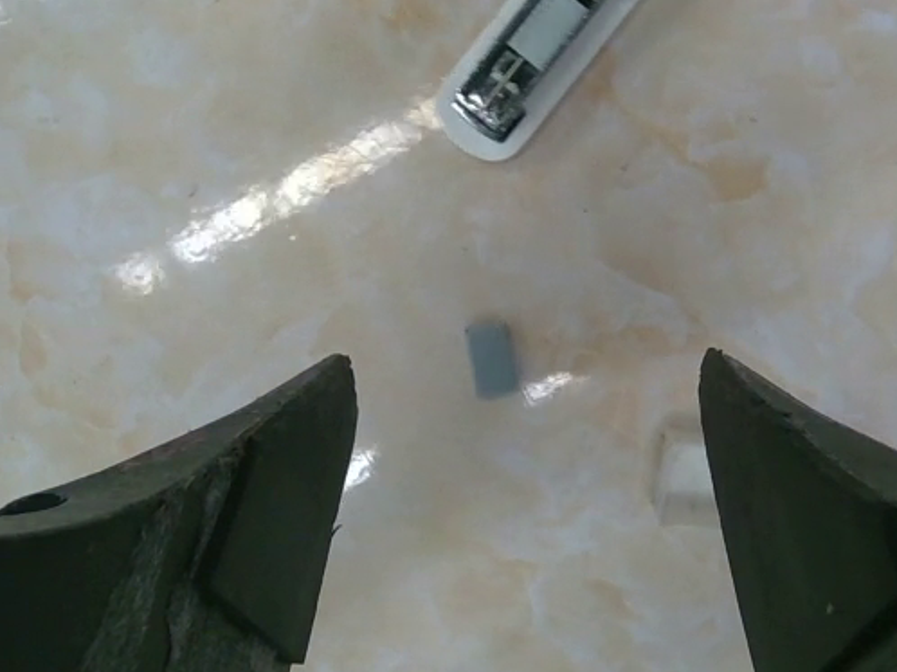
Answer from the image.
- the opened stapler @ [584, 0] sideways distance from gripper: Right: 1.4cm
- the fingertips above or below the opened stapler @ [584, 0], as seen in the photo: Below
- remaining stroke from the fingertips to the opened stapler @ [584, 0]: 9.8cm
